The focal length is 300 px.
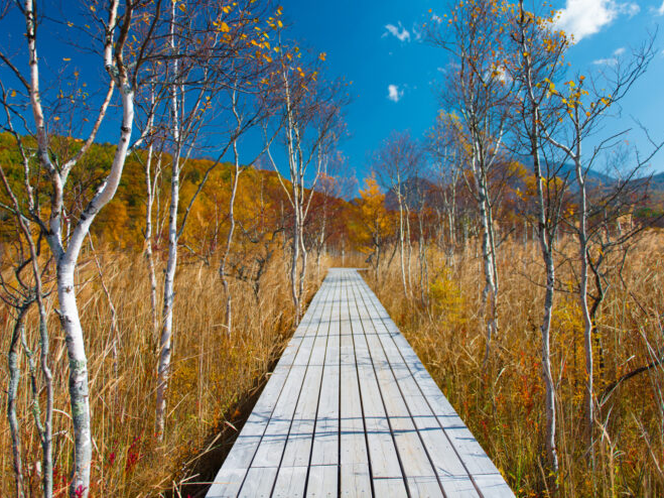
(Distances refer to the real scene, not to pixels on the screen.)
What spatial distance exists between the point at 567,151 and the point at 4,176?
305cm

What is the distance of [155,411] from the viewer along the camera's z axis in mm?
2190

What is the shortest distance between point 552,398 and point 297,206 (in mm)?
4225

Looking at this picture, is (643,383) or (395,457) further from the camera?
(643,383)

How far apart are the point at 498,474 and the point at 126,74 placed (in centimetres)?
272

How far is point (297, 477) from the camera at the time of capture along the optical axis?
1.73 meters

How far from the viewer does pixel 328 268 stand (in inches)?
780

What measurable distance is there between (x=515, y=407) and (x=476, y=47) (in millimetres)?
3894

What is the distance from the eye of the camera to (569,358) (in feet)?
9.31

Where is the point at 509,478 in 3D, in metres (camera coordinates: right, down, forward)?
(1.25, 1.63, 2.16)

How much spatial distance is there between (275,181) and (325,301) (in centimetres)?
814

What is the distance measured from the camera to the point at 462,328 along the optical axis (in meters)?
4.44

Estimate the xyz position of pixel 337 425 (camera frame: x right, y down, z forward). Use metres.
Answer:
(0.03, 1.32, 2.24)

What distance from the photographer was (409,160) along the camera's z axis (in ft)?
27.8

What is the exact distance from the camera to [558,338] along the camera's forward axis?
10.3ft

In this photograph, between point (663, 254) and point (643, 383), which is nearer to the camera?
point (643, 383)

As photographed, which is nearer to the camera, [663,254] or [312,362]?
[312,362]

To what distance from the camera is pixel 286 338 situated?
188 inches

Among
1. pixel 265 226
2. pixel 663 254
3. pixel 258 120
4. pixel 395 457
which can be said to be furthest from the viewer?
pixel 265 226

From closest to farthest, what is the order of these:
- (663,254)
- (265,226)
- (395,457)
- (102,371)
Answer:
(395,457), (102,371), (663,254), (265,226)

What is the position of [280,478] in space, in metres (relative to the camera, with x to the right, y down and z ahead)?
(-0.30, 1.32, 1.72)

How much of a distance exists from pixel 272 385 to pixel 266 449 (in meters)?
0.93

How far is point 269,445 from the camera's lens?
2.01 m
